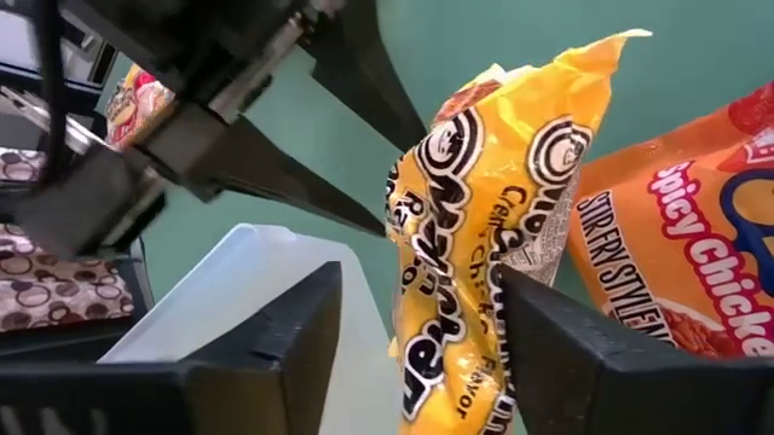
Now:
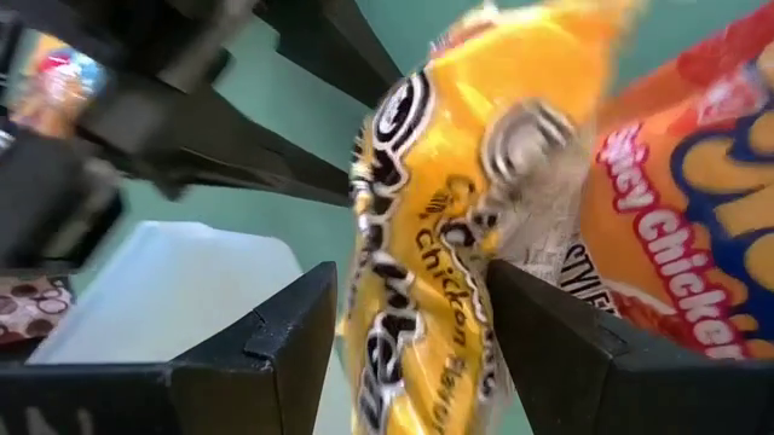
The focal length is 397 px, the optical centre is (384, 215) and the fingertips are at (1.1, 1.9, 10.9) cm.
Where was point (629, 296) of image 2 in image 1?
[679, 313]
